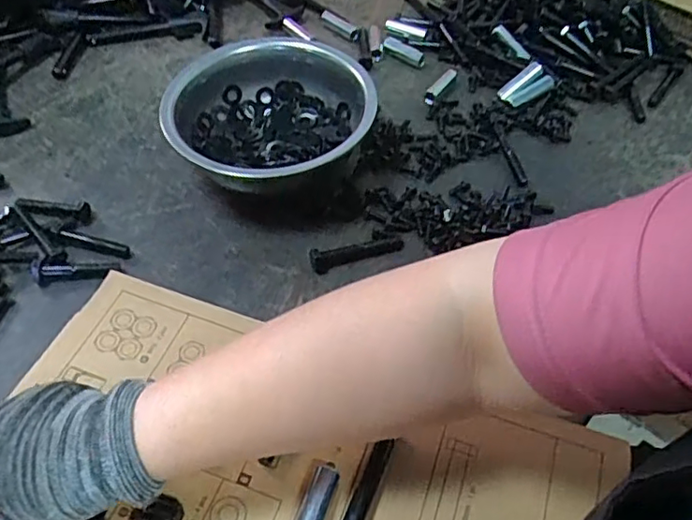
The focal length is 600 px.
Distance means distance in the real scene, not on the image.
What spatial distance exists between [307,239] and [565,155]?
270 mm

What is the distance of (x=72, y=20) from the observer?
2.158 feet

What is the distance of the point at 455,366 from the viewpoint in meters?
0.28

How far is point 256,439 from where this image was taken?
11.48 inches

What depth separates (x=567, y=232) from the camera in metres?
0.27

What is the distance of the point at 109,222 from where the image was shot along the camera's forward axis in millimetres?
501

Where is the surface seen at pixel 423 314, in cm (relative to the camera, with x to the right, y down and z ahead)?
(3.6, 2.5, 27.5)

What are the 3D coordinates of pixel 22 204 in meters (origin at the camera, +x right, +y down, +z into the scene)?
(-0.265, -0.045, 0.492)

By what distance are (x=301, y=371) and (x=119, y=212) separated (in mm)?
295

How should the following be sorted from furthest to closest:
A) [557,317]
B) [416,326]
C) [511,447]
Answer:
[511,447] > [416,326] > [557,317]

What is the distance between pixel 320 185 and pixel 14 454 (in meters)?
0.31

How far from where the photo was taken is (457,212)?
19.70 inches

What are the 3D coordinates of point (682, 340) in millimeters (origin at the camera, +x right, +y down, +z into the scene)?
(124, 30, 218)

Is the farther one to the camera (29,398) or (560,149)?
(560,149)

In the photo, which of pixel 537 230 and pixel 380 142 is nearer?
pixel 537 230

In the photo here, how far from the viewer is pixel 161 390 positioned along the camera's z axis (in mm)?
299

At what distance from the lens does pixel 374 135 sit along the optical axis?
56.4cm

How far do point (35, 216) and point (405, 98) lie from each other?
37.7 cm

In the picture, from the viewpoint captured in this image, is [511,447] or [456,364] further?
[511,447]

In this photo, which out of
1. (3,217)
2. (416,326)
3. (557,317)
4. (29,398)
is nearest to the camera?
(557,317)

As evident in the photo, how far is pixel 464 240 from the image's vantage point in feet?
1.57

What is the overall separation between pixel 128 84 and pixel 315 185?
0.26 metres

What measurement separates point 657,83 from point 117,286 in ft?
1.96
